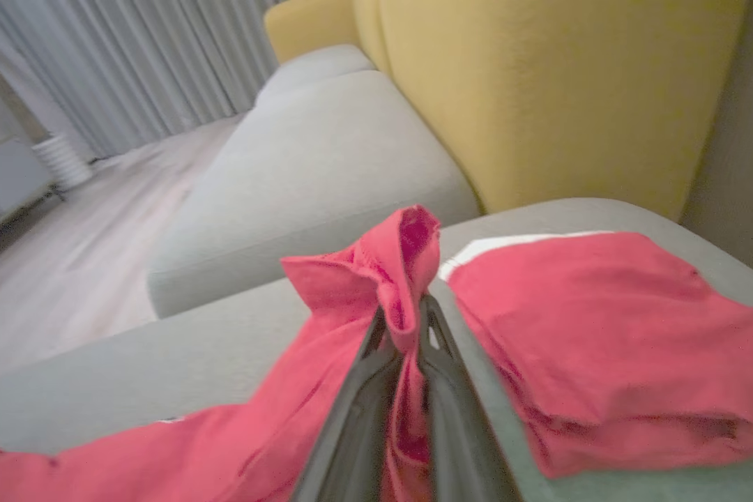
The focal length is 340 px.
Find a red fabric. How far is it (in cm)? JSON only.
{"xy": [656, 382], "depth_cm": 15.7}
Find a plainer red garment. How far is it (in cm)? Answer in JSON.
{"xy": [225, 455], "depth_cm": 18.8}
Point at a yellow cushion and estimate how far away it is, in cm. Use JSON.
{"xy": [560, 89], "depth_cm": 38.2}
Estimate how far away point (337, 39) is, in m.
2.271
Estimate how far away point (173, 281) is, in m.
0.518
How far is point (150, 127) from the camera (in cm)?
309.7
